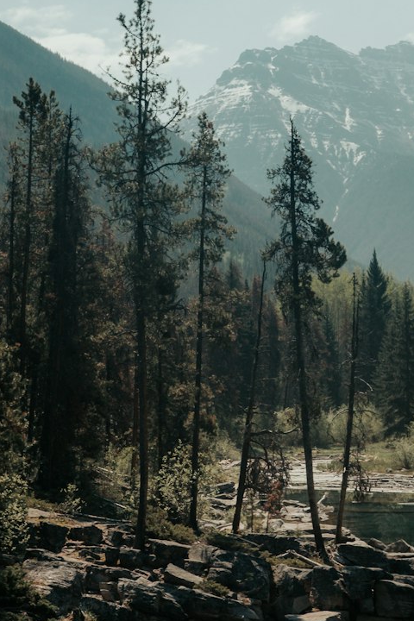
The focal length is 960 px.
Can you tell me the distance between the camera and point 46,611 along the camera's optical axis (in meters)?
22.2

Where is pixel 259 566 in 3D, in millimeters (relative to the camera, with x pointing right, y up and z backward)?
(1530, -7439, -28076)

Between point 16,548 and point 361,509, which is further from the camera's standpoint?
point 361,509

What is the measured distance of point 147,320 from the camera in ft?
101

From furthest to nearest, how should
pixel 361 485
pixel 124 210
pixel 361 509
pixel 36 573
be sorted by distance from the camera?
1. pixel 361 509
2. pixel 361 485
3. pixel 124 210
4. pixel 36 573

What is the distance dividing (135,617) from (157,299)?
1002 centimetres

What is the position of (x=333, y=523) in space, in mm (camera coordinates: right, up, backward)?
(6037, -10181, -45733)

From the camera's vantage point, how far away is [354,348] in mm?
36260

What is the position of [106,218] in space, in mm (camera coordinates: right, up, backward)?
(-3024, 2784, -29315)

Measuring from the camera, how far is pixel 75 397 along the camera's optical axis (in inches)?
1463

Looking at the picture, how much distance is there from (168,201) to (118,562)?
10.4 m

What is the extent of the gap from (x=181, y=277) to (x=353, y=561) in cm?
1126

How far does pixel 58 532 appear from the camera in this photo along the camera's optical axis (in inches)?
1060

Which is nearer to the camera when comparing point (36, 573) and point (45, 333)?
point (36, 573)

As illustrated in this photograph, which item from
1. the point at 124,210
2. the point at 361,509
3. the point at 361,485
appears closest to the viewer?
the point at 124,210

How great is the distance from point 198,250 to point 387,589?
1295 centimetres

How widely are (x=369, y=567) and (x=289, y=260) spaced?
34.6 ft

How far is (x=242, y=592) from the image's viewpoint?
27.0m

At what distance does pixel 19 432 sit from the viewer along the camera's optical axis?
2483cm

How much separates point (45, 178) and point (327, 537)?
19056 mm

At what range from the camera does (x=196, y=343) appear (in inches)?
1454

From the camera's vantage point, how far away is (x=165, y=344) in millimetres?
35254

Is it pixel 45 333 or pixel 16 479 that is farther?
pixel 45 333
